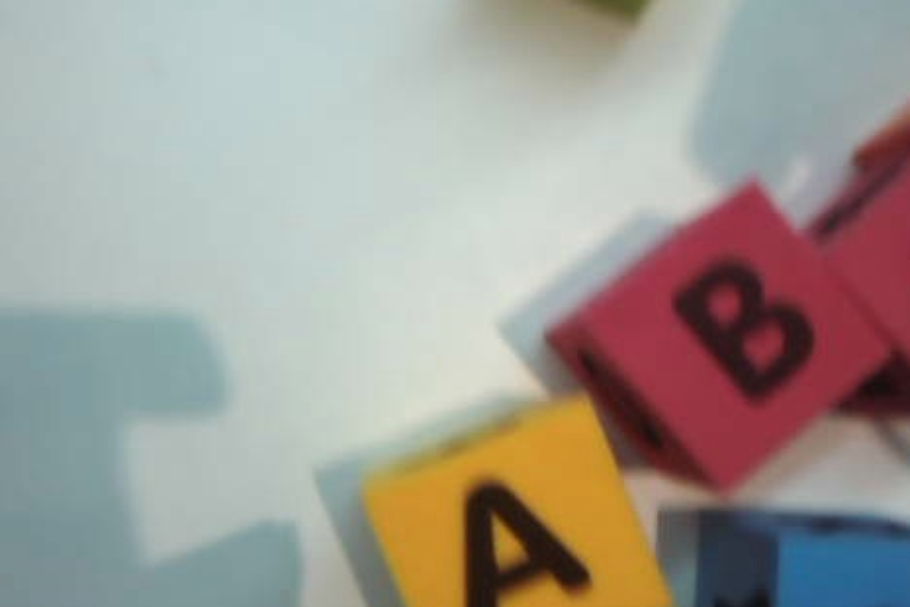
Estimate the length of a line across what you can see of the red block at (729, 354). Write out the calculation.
True size ≈ 4.9 cm
Endpoints: (650, 254), (792, 434)
Size in pixels = sqrt((792 - 650)^2 + (434 - 254)^2) = 229 px
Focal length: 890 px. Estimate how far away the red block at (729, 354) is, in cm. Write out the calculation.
Depth = focal length * true size / size in pixels = 890 * 4.9 / 229 = 19.0 cm
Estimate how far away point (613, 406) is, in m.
0.217
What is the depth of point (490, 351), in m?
0.230
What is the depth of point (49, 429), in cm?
21.1
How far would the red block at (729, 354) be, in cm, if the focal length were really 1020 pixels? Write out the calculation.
Depth = focal length * true size / size in pixels = 1020 * 4.9 / 229 = 21.8 cm
